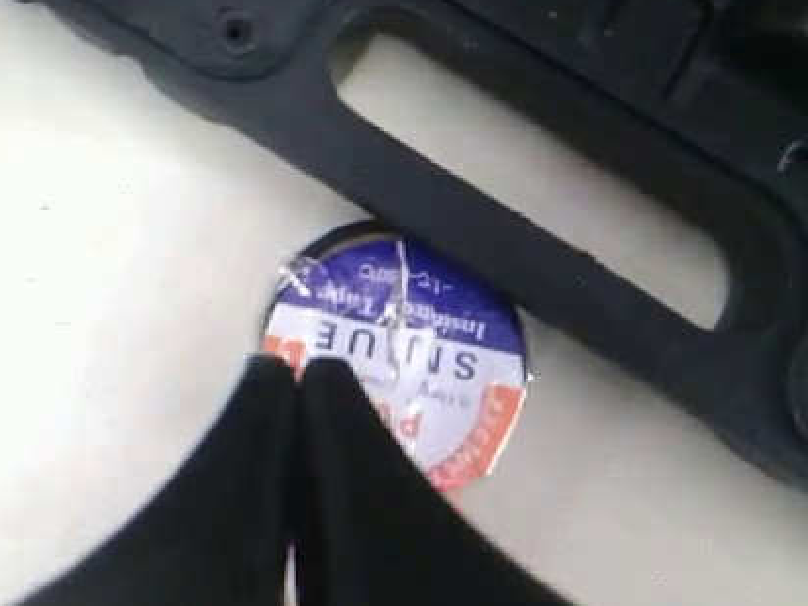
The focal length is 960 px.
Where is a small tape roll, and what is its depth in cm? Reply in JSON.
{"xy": [410, 346], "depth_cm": 18.6}
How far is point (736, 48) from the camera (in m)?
0.193
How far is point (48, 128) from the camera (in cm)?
19.7
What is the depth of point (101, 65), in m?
0.200
